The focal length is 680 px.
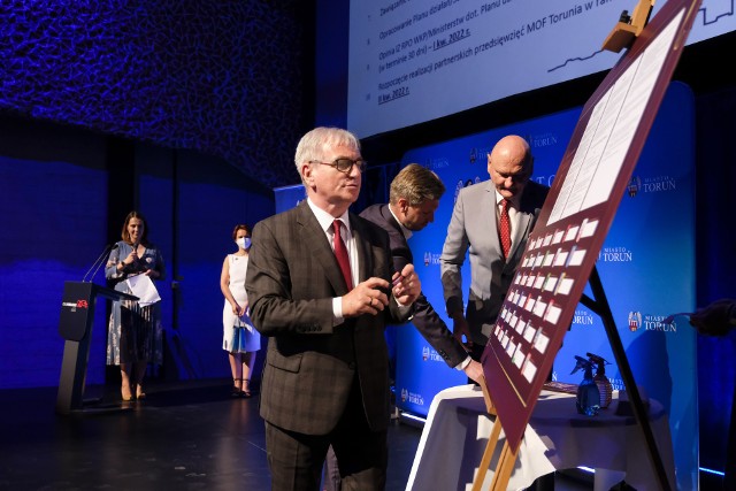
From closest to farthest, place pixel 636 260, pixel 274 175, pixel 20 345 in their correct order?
1. pixel 636 260
2. pixel 20 345
3. pixel 274 175

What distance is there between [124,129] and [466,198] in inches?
199

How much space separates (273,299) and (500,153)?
44.0 inches

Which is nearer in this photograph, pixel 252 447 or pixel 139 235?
pixel 252 447

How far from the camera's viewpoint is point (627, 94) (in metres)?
1.09

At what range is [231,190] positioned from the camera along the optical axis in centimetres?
780

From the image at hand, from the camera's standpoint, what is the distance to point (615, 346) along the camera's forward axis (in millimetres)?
1318

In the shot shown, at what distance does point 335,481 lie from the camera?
2707 millimetres

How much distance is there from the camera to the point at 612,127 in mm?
1090

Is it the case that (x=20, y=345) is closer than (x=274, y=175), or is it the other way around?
(x=20, y=345)

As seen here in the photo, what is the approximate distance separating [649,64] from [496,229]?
159 centimetres

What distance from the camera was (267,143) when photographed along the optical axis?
773 centimetres

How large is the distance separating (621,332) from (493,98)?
1.69m

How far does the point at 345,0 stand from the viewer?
695cm

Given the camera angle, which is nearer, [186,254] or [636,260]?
[636,260]

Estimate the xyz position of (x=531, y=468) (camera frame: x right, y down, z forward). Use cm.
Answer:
(43, 59, 181)

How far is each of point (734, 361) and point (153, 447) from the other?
3.29 m

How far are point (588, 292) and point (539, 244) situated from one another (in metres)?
3.09

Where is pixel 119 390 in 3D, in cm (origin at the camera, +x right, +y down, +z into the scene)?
(-240, 139, 657)

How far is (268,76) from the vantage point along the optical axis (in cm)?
774

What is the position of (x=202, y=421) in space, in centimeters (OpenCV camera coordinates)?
(-123, 131, 507)

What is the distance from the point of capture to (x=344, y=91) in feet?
22.9

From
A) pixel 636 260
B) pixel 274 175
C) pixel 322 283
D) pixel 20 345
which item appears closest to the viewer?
pixel 322 283
